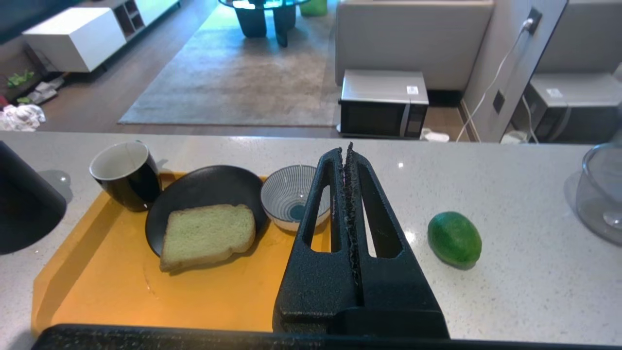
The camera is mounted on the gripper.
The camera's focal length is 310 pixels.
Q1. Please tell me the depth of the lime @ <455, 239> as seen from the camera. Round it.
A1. 42 cm

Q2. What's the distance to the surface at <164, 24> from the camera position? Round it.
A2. 345 cm

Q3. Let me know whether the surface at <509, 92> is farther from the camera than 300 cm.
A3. no

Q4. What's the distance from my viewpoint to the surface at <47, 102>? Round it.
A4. 238 cm

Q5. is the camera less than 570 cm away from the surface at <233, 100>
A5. yes

